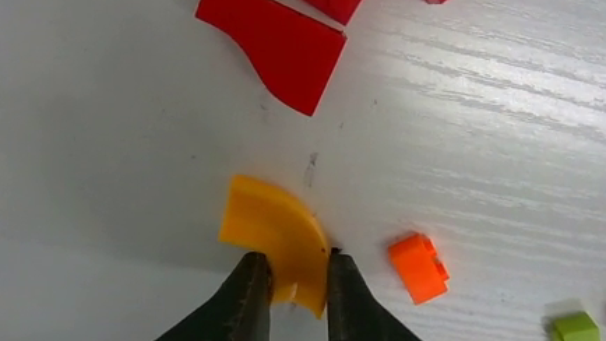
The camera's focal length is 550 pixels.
When the yellow-orange curved lego at <267, 221> is moved to the light green lego at <574, 333>, is the motion up or down in the image?
(1) down
(2) up
1
Which vertical direction in the image is the small orange plastic brick at <412, 256> from the light green lego at <574, 333>? Select up or down.
(1) up
(2) down
1
Looking at this image, is the light green lego at <574, 333> placed to the right or the left of the small orange plastic brick at <412, 256>?
(1) left
(2) right
2
With the yellow-orange curved lego at <267, 221> as the goal, is the required motion of the small orange plastic brick at <412, 256> to the left or to the right in the image?
(1) right
(2) left
2
